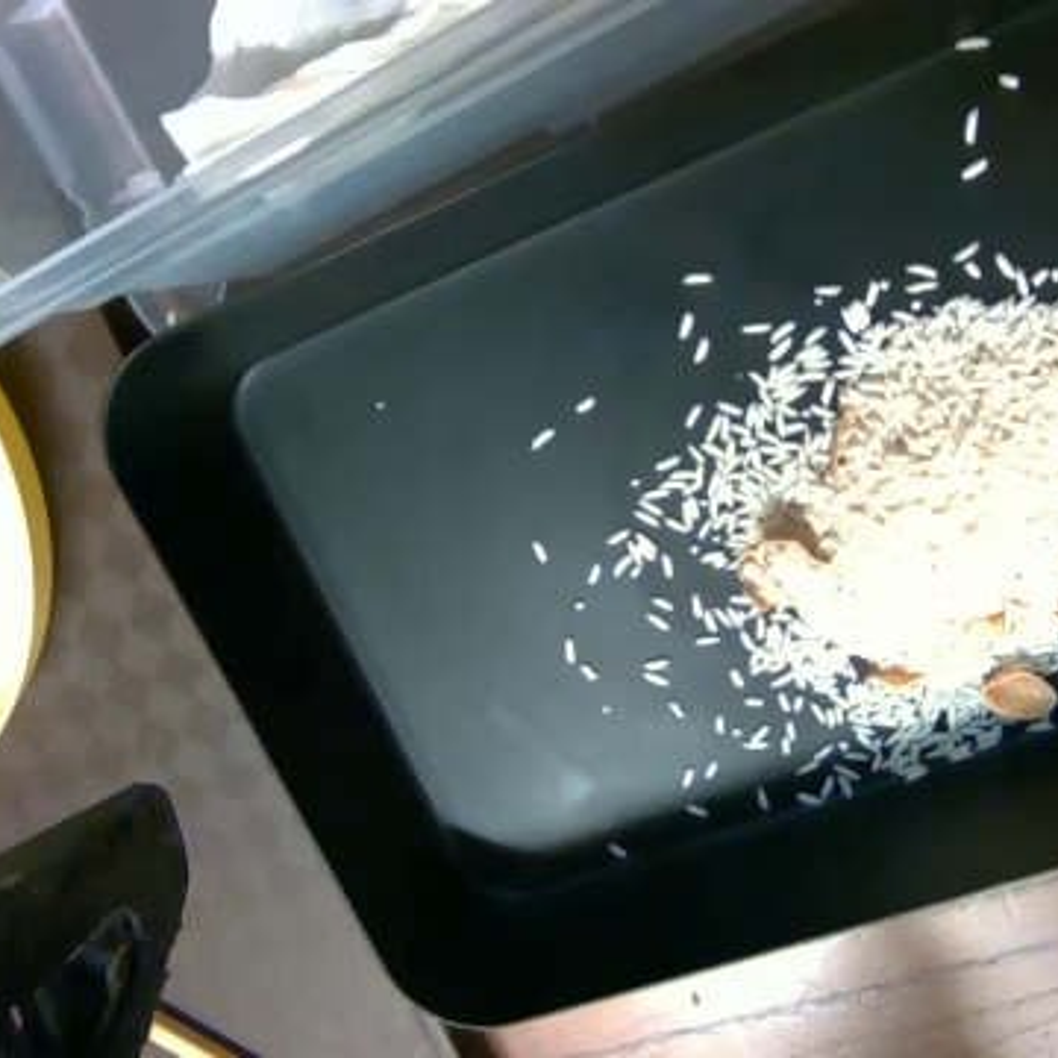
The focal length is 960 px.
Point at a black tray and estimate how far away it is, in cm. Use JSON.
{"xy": [345, 495], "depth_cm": 25.1}
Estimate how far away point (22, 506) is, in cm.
24.5
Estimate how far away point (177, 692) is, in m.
0.27
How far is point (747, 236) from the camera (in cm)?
22.5
